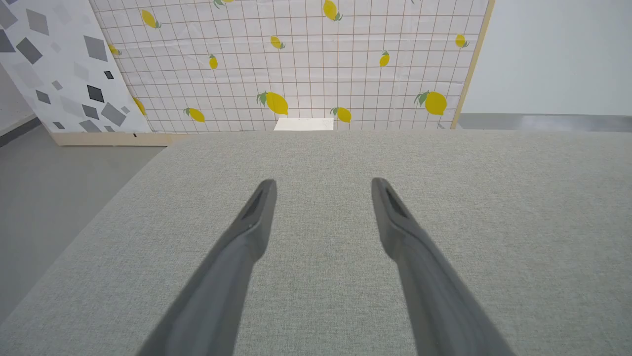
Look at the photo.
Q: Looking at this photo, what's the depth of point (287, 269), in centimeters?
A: Approx. 22.0 centimeters.
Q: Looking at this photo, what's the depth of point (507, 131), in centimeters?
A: Approx. 42.4 centimeters.
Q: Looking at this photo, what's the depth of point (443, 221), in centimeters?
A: Approx. 25.0 centimeters.
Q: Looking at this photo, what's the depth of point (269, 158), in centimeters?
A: Approx. 36.3 centimeters.
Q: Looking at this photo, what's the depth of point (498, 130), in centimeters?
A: Approx. 42.7 centimeters.
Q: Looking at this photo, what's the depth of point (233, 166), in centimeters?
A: Approx. 35.3 centimeters.
